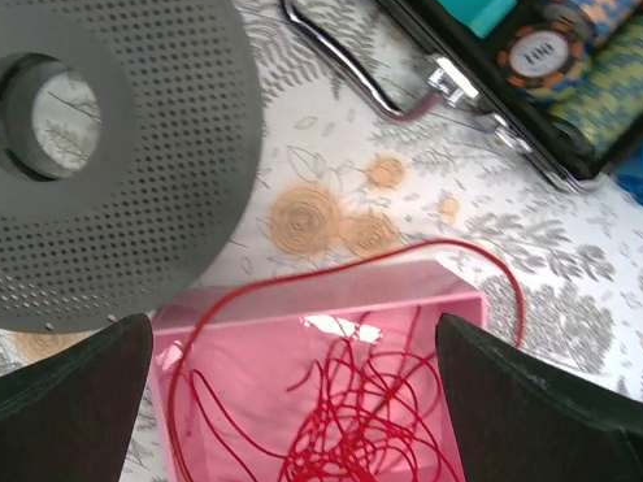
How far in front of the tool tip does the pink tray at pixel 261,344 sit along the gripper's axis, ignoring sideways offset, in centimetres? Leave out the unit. 8.2
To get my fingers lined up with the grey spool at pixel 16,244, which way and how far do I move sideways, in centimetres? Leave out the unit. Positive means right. -12.8
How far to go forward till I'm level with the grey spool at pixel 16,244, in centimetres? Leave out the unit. 7.2
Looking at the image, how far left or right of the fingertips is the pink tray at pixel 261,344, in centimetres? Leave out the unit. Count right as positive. -2.1
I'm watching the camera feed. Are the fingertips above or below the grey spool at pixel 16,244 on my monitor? below
